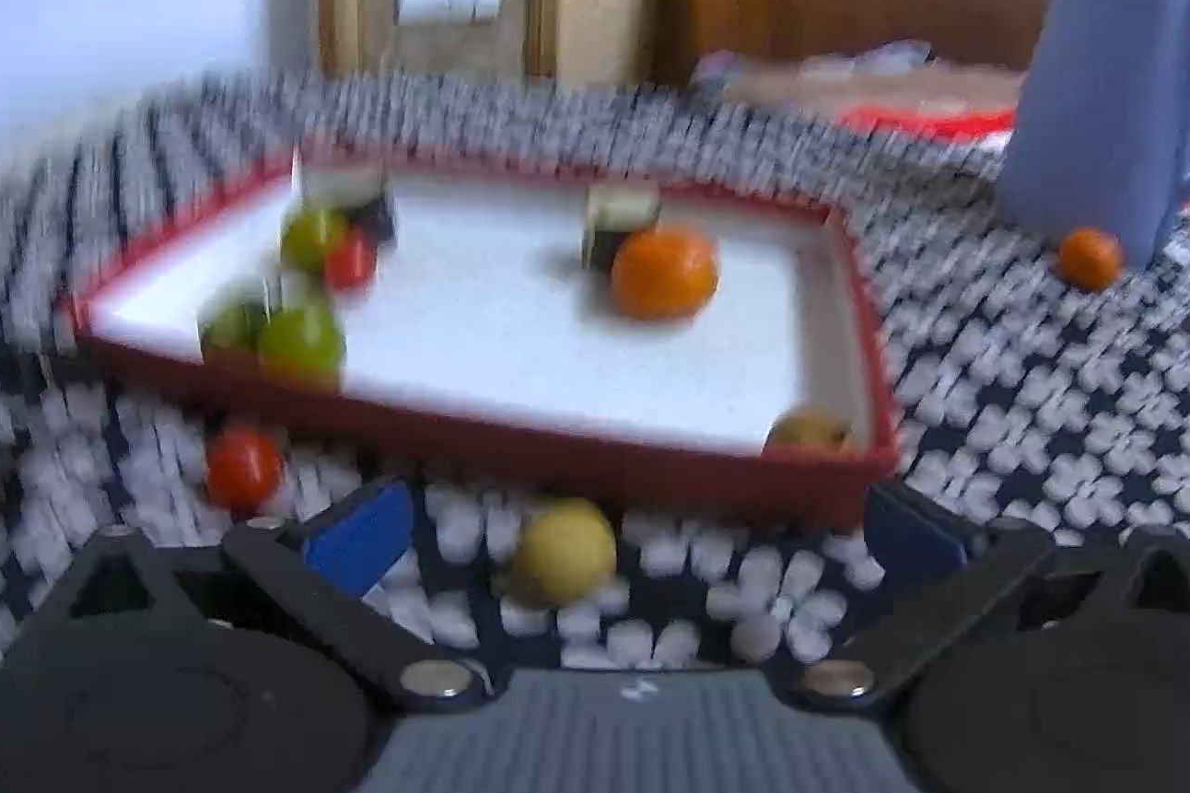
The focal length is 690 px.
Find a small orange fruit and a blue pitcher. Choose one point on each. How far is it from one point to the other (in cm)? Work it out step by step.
Small orange fruit: at (665, 274), depth: about 27.9 cm
Blue pitcher: at (1105, 115), depth: about 38.5 cm
Offset across the image: about 33.9 cm
Depth offset = 38.5 - 27.9 = 10.6 cm
Straight-line distance = sqrt(offset across the image^2 + depth offset^2) = sqrt(33.9^2 + 10.6^2) = 35.5 cm
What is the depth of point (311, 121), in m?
0.56
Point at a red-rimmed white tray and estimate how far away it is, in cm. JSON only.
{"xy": [491, 356], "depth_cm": 26.6}
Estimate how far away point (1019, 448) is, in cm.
23.4
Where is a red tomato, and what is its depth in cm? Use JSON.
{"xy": [245, 469], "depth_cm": 18.2}
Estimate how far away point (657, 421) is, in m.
0.24
